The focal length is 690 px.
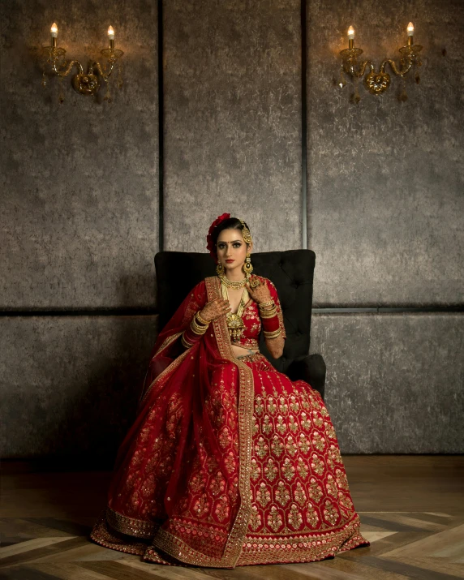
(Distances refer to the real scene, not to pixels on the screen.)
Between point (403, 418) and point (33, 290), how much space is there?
2.36m

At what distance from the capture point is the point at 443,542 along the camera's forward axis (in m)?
2.64

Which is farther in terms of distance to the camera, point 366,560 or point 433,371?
point 433,371

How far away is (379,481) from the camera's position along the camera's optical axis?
11.9 ft

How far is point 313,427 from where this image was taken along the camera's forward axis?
2676 millimetres

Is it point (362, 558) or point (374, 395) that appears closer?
point (362, 558)

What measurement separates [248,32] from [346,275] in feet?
5.21

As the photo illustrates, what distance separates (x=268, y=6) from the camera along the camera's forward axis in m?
4.22

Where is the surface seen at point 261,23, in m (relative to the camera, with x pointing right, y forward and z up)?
(0.18, 4.21, 1.62)

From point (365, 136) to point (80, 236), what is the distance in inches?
71.9

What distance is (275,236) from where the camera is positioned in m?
4.21

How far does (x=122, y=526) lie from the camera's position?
2.59 meters

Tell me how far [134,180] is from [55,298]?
850 millimetres

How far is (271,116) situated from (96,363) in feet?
5.98

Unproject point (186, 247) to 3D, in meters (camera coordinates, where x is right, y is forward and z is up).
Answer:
(-0.27, 4.19, 0.26)

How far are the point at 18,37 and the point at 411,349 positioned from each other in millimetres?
3024

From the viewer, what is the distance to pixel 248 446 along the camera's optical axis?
256 cm

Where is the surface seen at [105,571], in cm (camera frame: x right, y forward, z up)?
(-43, 237, -96)

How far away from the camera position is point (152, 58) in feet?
13.8

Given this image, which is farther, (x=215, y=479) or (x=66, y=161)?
(x=66, y=161)

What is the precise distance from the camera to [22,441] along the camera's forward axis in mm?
4172
